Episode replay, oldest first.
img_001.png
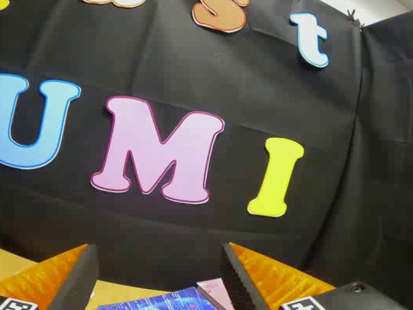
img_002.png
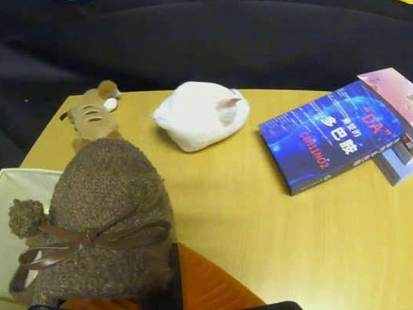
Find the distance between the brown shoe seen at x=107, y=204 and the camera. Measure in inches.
4.8 inches
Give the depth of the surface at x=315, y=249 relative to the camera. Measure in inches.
14.7 inches
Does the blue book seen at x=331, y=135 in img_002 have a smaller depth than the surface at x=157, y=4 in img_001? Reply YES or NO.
YES
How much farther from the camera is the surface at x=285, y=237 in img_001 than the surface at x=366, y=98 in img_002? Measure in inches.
17.1 inches
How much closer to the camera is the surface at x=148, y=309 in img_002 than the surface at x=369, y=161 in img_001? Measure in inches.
32.7 inches
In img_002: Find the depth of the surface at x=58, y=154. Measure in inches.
22.3 inches
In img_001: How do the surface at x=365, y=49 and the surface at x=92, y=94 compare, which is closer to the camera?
the surface at x=92, y=94
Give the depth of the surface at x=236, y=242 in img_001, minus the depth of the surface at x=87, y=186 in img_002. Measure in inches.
27.7 inches
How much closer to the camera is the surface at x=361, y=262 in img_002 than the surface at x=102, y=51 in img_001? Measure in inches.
13.7 inches
